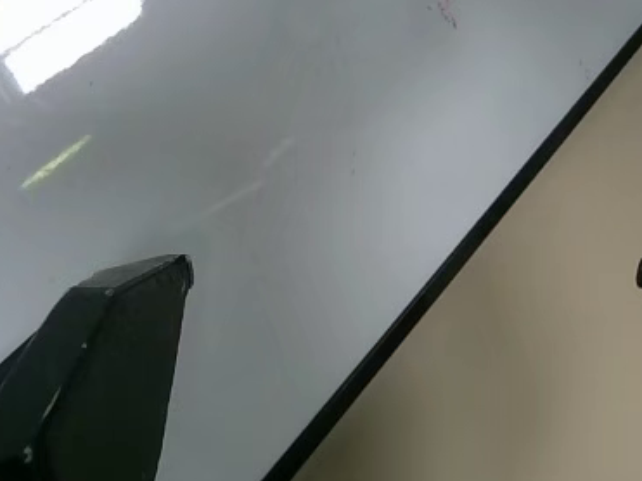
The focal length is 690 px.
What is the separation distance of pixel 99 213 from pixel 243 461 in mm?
50

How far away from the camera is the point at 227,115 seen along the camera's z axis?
0.127 meters

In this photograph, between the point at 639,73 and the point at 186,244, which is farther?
the point at 639,73

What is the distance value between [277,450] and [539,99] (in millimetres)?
107

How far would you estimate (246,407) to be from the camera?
4.91 inches

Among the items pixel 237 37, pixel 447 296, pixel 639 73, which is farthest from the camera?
pixel 639 73

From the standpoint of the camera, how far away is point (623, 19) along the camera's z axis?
190 millimetres

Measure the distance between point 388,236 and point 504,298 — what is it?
1.41 inches

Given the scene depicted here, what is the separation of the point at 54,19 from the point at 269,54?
3.9cm

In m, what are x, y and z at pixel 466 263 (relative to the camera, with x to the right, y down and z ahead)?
(0.033, 0.005, 0.155)

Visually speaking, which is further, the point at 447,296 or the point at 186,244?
the point at 447,296

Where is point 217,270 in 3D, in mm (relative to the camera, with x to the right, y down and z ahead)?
(-18, 5, 123)

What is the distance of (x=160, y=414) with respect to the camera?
0.300ft

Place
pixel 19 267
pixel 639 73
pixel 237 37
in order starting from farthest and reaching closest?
1. pixel 639 73
2. pixel 237 37
3. pixel 19 267

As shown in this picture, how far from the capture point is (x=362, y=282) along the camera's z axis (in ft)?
0.460

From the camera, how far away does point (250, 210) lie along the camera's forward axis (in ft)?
0.419

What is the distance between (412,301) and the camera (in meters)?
0.146

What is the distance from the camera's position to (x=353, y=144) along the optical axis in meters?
0.141

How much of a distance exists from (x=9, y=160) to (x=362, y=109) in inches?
2.69

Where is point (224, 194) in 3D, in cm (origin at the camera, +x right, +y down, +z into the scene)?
(-1.7, -0.8, 12.5)

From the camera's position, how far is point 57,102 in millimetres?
112

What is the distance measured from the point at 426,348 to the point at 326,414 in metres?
0.029

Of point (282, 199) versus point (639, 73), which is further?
point (639, 73)
